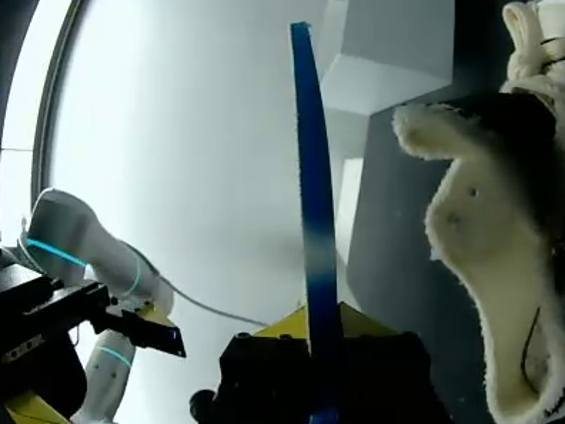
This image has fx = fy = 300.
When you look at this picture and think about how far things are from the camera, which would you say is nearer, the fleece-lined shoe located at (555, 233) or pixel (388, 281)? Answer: the fleece-lined shoe located at (555, 233)
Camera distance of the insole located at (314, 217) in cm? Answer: around 8.8cm
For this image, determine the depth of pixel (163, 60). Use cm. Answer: around 137.0cm
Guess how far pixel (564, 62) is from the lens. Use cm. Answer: around 7.6cm
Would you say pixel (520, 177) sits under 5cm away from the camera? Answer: no
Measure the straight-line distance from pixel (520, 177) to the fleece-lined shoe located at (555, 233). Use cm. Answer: around 2.2cm
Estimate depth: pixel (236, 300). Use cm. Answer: around 155.0cm
